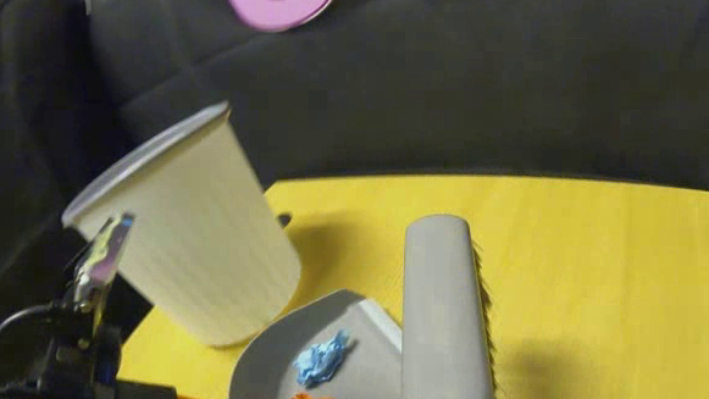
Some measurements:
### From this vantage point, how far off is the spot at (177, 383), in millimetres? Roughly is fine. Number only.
323

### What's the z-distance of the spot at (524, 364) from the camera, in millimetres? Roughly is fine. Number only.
216

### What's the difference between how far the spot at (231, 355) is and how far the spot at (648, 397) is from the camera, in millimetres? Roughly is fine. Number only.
182

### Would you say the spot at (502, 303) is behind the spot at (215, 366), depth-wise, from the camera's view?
No

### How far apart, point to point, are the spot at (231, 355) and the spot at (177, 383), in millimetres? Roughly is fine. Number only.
72

